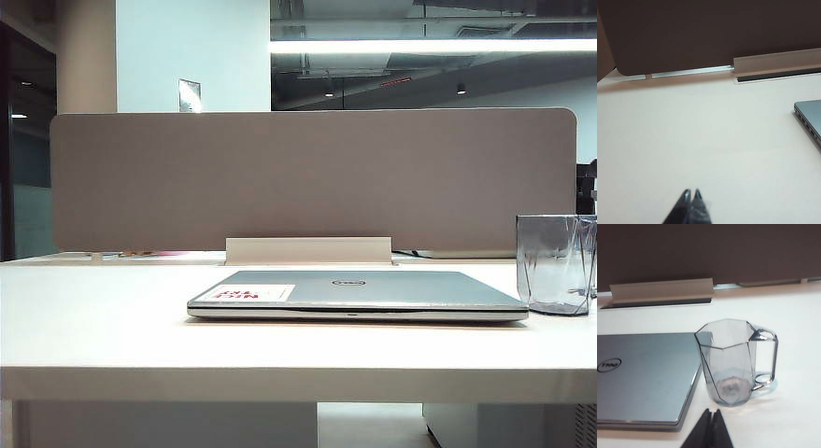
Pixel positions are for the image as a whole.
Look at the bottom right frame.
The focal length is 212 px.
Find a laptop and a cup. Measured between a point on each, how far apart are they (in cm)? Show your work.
Laptop: at (637, 376), depth ≈ 34.4 cm
Cup: at (728, 362), depth ≈ 26.1 cm
Offset across the image ≈ 15.2 cm
Depth offset = 34.4 - 26.1 = 8.3 cm
Distance = sqrt(offset across the image^2 + depth offset^2) = sqrt(15.2^2 + 8.3^2) = 17.3 cm
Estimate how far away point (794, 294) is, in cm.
67.3
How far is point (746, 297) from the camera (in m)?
0.684
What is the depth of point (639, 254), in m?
0.725
